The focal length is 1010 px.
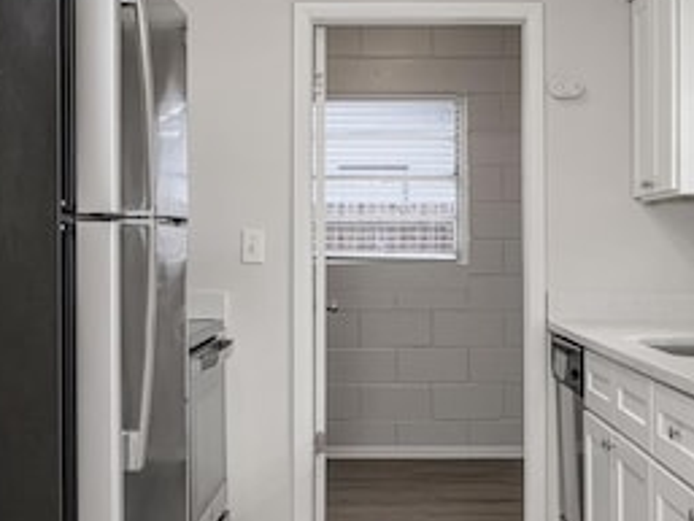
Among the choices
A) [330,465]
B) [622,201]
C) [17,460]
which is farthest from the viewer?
[330,465]

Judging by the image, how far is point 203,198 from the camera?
387 cm

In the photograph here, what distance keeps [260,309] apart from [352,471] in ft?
5.71

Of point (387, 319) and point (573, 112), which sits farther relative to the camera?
point (387, 319)

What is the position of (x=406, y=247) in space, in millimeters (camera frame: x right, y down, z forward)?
(335, -78, 5620)

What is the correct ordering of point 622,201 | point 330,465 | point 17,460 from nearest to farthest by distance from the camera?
point 17,460 < point 622,201 < point 330,465

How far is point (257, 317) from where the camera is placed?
12.7 feet

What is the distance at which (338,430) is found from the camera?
5.62 meters

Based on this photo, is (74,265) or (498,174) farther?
(498,174)

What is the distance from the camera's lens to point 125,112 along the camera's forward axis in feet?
5.85

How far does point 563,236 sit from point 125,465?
2.40 meters

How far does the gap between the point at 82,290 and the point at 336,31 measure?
4.11 meters

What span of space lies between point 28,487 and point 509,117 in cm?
425

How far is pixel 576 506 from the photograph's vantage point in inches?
134

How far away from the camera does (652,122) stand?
11.4 feet

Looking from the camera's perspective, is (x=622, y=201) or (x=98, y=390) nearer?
(x=98, y=390)

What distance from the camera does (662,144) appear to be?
11.0 feet

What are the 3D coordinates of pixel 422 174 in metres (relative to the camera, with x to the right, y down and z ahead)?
(0.42, -0.48, 5.61)

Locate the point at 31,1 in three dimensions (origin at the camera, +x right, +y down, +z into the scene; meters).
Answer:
(-0.52, -0.43, 1.67)

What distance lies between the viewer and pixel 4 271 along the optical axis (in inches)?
66.1

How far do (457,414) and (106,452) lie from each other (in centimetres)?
403

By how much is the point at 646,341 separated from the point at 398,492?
211cm

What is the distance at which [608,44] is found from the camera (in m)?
3.80
